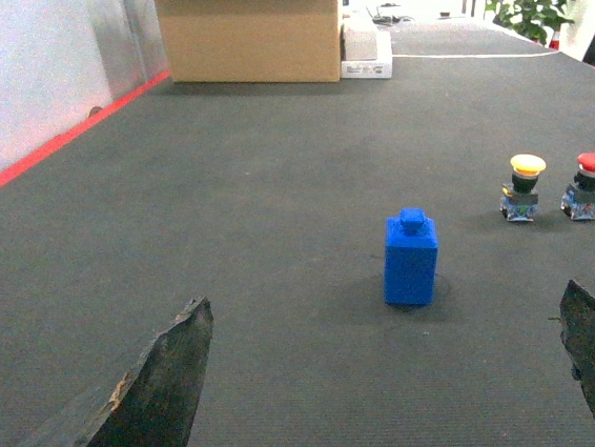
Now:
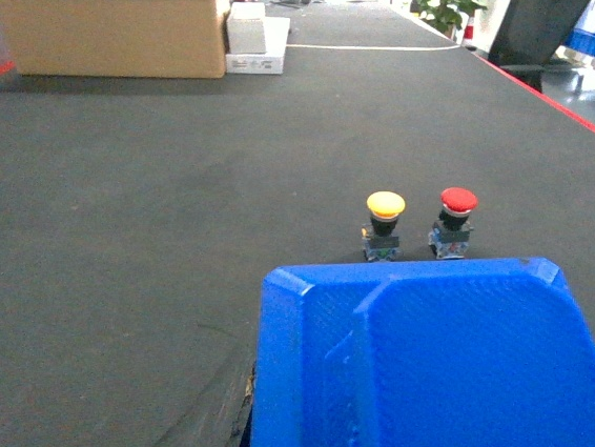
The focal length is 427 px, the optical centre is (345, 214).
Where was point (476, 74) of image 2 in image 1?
[579, 75]
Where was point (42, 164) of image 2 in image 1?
[212, 144]
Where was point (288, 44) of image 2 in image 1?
[392, 54]
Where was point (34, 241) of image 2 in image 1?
[224, 195]
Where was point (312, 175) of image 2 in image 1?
[439, 154]
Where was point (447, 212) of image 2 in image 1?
[583, 174]
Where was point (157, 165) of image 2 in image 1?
[303, 146]
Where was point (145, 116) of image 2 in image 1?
[282, 110]
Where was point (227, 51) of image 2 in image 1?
[343, 58]
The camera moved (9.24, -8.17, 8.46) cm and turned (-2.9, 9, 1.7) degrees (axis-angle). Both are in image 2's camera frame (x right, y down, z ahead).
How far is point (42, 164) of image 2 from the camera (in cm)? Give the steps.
Match in image 1: (212, 144)
Lens distortion: small
Corrected for the turn = (212, 144) rotated by (2.9, -9, -1.7) degrees = (130, 122)
Disparity in x = 130 - 42 = 88 px
Pixels from centre = 130 - 345 = -215 px
Depth = (focal length × move right - pixels from centre × move ahead) / disparity = (427 × 9.24 - (-215) × 8.46) / 88 = (3945.48 - (-1818.9)) / 88 = 5764.38 / 88 = 65.5 cm
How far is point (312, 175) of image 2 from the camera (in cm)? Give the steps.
Match in image 1: (439, 154)
Lens distortion: small
Corrected for the turn = (439, 154) rotated by (2.9, -9, -1.7) degrees = (369, 132)
Disparity in x = 369 - 312 = 57 px
Pixels from centre = 369 - 345 = 24 px
Depth = (focal length × move right - pixels from centre × move ahead) / disparity = (427 × 9.24 - 24 × 8.46) / 57 = (3945.48 - 203.04) / 57 = 3742.44 / 57 = 65.7 cm
